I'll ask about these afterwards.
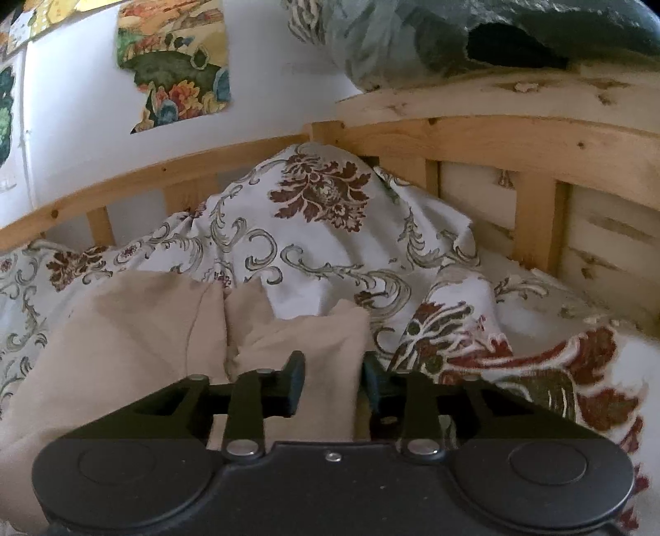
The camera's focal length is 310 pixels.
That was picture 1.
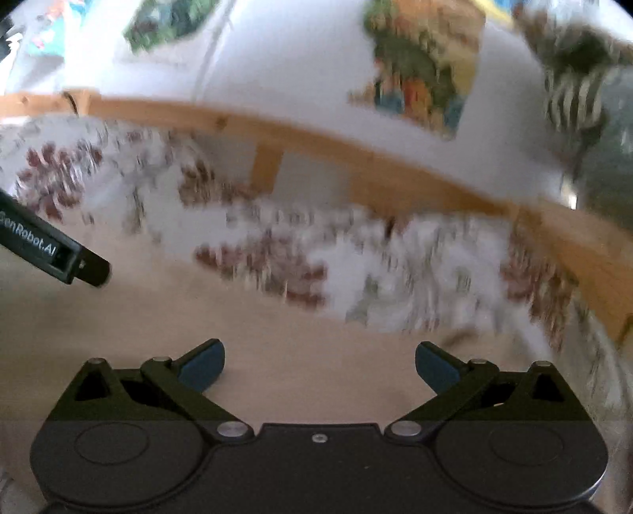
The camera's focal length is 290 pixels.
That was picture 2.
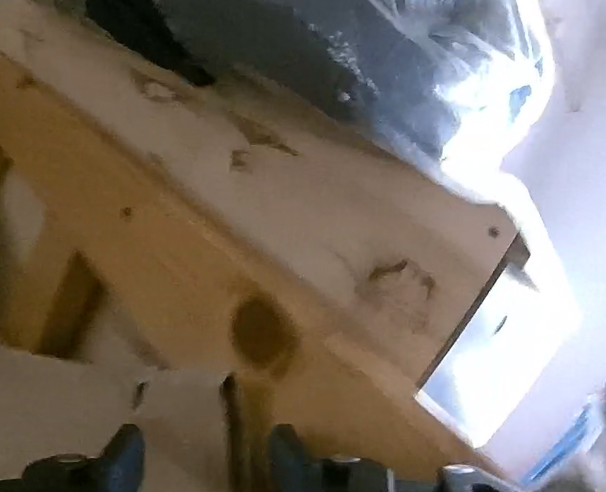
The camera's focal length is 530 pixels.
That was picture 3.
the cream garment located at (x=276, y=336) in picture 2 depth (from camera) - 10 inches
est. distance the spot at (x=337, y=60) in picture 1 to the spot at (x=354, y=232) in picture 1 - 12 inches
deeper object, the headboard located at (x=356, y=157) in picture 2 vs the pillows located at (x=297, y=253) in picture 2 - the headboard
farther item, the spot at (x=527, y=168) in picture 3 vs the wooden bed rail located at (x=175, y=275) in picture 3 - the spot at (x=527, y=168) in picture 3
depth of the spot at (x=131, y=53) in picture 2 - 18 inches
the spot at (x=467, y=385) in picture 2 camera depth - 3 inches
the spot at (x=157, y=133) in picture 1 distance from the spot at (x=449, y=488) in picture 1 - 29 inches
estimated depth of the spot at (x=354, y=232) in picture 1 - 15 inches
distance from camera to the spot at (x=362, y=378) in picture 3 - 6 inches
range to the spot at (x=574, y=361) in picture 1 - 4 inches
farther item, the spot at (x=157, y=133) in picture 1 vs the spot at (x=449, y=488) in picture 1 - the spot at (x=157, y=133) in picture 1
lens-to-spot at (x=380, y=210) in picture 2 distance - 21 inches
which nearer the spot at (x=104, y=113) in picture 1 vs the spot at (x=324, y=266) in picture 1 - the spot at (x=324, y=266) in picture 1
